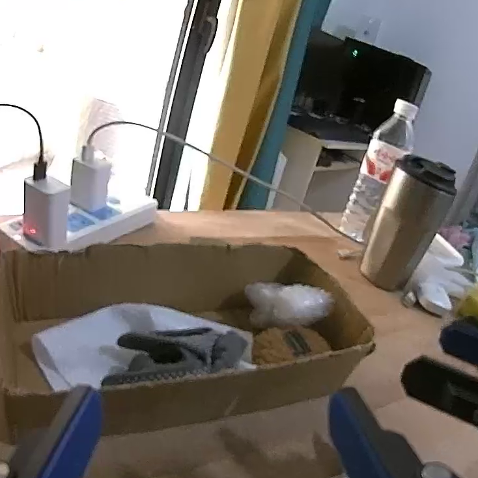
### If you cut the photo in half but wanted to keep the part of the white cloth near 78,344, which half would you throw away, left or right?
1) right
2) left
1

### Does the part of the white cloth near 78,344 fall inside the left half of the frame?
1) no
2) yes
2

